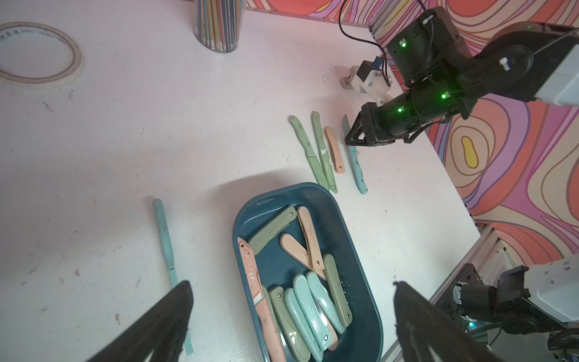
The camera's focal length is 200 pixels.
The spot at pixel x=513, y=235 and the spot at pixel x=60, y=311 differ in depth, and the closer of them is the spot at pixel x=60, y=311.
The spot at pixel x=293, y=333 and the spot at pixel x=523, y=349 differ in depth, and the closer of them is the spot at pixel x=293, y=333.
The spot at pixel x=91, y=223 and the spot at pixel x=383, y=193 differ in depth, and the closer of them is the spot at pixel x=91, y=223.
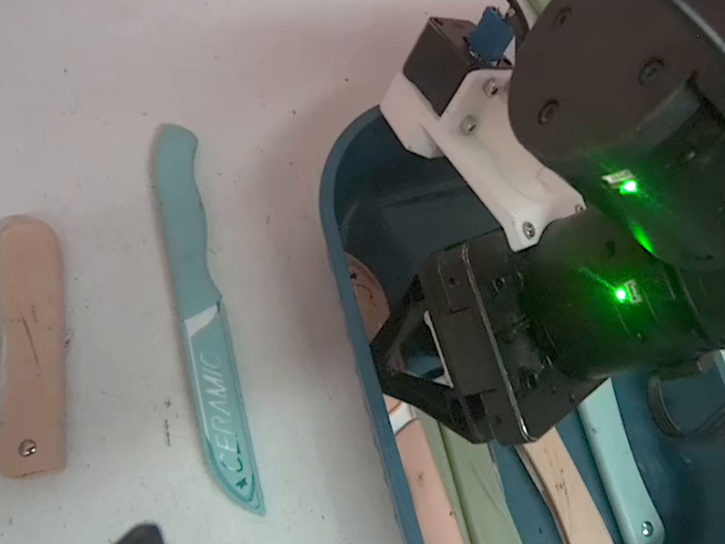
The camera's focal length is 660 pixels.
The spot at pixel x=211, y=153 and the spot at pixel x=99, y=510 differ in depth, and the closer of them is the spot at pixel x=99, y=510.
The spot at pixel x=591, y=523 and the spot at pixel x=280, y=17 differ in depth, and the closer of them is the spot at pixel x=591, y=523.
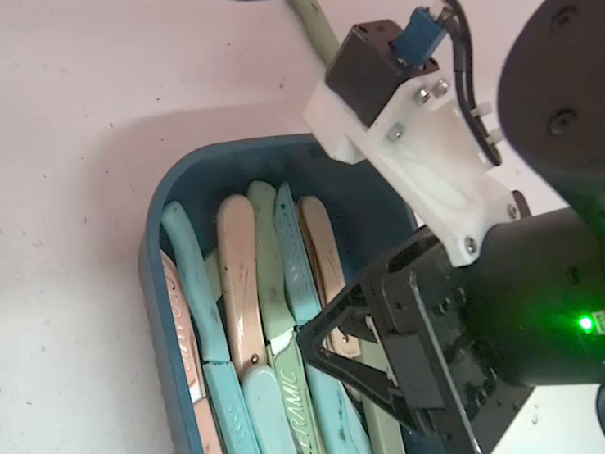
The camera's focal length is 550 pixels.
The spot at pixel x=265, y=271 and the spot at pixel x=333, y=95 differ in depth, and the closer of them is the spot at pixel x=333, y=95.
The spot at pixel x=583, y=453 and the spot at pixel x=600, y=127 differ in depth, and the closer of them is the spot at pixel x=600, y=127.
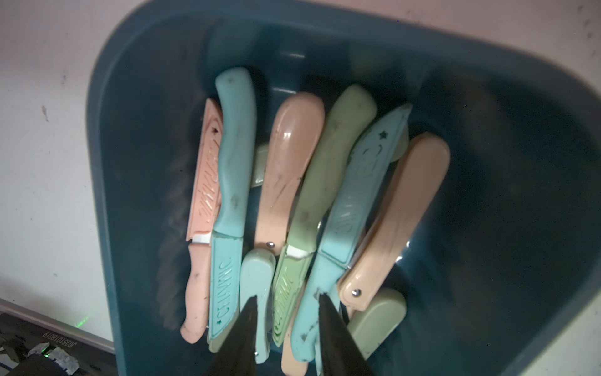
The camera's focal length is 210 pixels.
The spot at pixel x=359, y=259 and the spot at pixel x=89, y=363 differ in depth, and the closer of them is the spot at pixel x=359, y=259.
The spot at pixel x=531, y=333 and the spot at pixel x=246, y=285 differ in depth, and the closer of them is the spot at pixel x=531, y=333.
